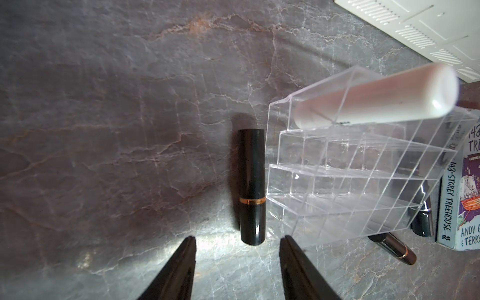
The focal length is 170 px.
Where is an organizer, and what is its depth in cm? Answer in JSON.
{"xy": [337, 181], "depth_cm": 17.3}
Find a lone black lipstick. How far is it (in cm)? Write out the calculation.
Position in the image: (252, 186)
Opposite edges: (252, 128), (252, 245)
Size in pixels = 245 - 128 = 117 px
Actual size ≈ 7.8 cm
Distance = focal length · actual size / size in pixels = 170 · 7.8 / 117 = 11.3 cm
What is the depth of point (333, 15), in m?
0.165
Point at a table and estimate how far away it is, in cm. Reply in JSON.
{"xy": [117, 129], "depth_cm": 10.2}
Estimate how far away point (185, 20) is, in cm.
11.4
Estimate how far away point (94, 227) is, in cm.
10.0
